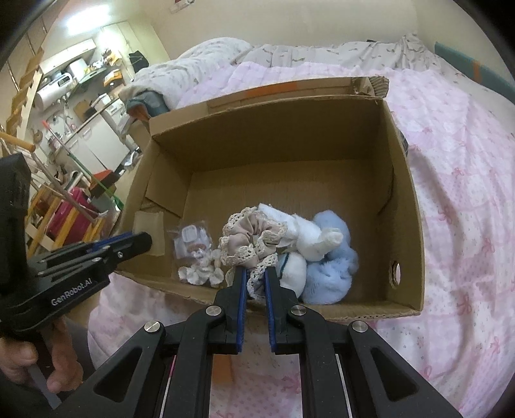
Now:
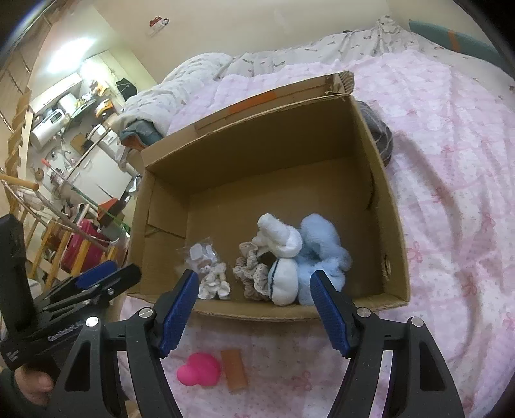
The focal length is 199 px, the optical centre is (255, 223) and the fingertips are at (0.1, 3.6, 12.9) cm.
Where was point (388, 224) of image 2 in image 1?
[406, 231]
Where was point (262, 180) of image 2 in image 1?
[272, 169]
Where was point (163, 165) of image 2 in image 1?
[170, 137]
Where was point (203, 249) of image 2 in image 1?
[197, 232]
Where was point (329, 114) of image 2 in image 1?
[356, 114]
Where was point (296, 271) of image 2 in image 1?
[305, 268]
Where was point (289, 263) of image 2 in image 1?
[300, 258]
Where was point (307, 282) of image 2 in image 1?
[315, 280]
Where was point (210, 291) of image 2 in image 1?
[201, 276]
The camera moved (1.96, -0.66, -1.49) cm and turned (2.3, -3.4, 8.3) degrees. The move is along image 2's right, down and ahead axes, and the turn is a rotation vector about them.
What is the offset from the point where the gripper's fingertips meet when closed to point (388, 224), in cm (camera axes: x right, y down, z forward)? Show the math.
Same point in image 1: (406, 231)
Lens distortion: too large to triangulate
Depth by eye ≈ 12.7 cm
Right of the camera ≈ 10.1 cm
Down from the camera ≈ 0.1 cm
From the fingertips = (right, down, depth) - fingertips = (10.1, 0.1, 12.7) - (0.1, 3.6, 12.9) = (10.0, -3.5, -0.2) cm
Between the fingers? no
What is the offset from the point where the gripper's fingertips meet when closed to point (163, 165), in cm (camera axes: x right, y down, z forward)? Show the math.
Same point in image 1: (170, 137)
Lens distortion: too large to triangulate
Depth by eye ≈ 25.1 cm
Right of the camera ≈ -13.1 cm
Down from the camera ≈ -8.1 cm
From the fingertips = (right, down, depth) - fingertips = (-13.1, -8.1, 25.1) - (0.1, 3.6, 12.9) = (-13.2, -11.7, 12.2) cm
Between the fingers? no
